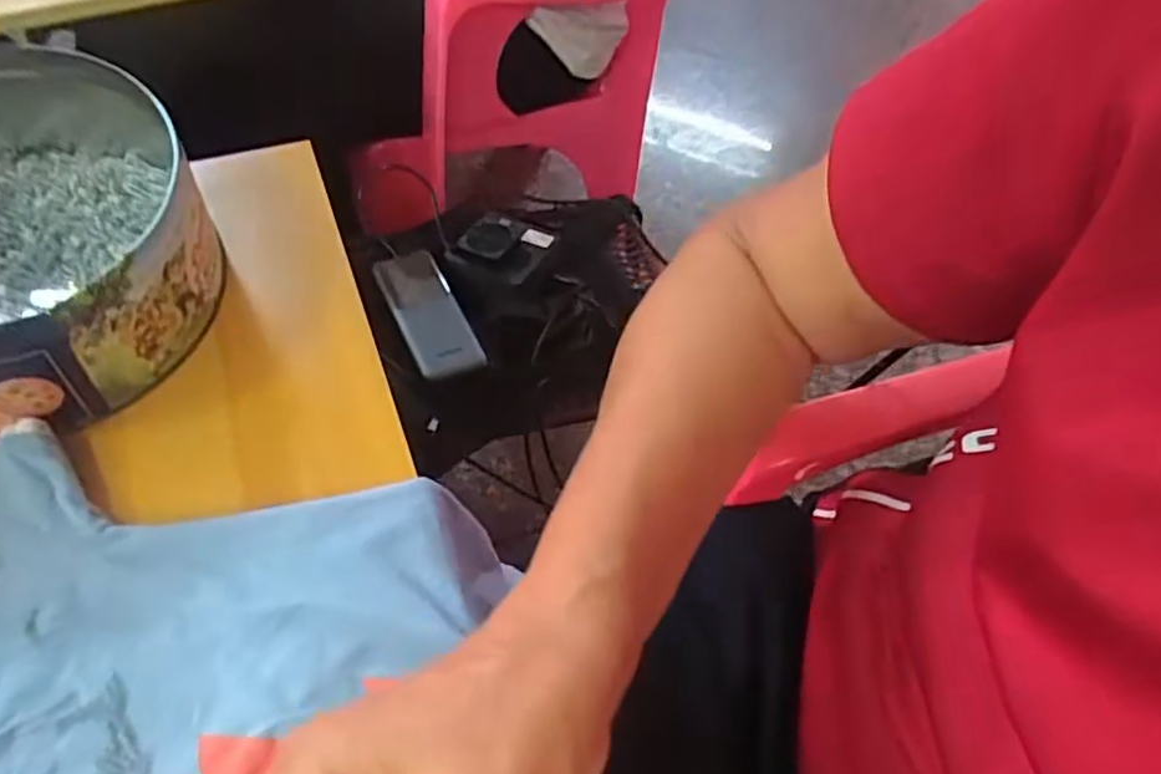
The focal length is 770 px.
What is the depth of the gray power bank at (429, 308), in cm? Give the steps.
Opposite edges: (397, 255), (458, 377)
True size ≈ 11.0 cm
Size in the image = √((458 - 397)² + (377 - 255)²) = 136 px
Depth = focal length · true size / size in the image = 770 · 11.0 / 136 = 62.3 cm
